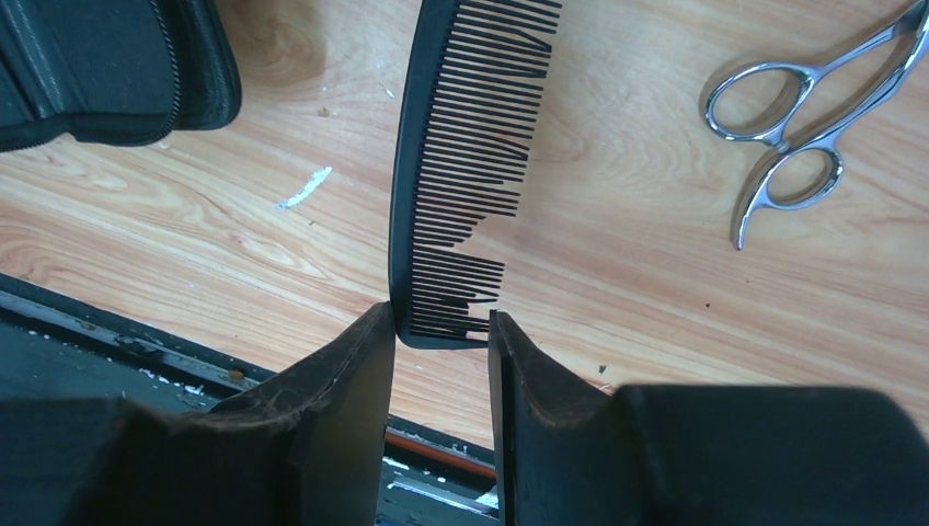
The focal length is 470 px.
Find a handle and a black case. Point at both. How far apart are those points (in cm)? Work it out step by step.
Handle: at (807, 73), depth ≈ 14.2 cm
Black case: at (121, 71), depth ≈ 15.8 cm
Offset in the image plane ≈ 22.1 cm
Depth offset = 15.8 − 14.2 = 1.6 cm
Total distance = √(offset in the image plane² + depth offset²) = √(22.1² + 1.6²) = 22.2 cm
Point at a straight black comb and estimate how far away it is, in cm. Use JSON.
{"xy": [482, 55], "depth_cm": 13.2}
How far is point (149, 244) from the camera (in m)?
0.221
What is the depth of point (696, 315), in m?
0.194
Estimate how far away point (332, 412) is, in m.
0.079
